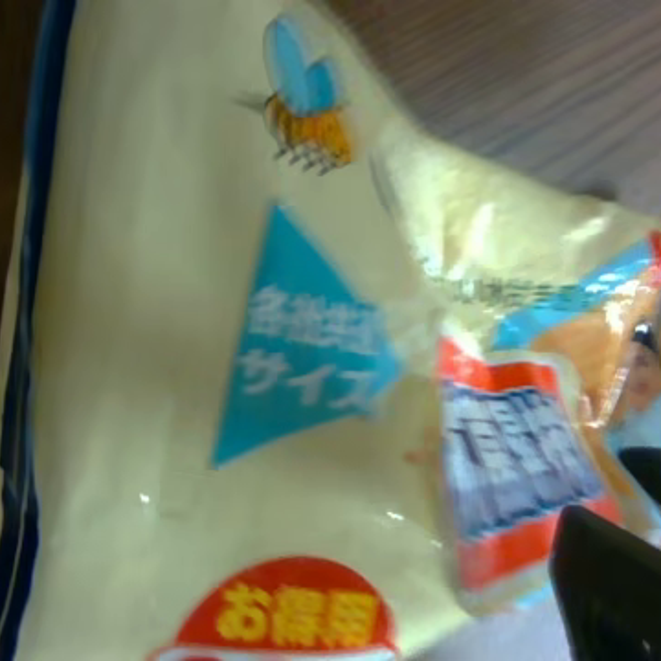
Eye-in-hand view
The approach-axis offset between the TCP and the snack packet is 0.015 m.
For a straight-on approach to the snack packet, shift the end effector 0.001 m to the left and 0.044 m up.
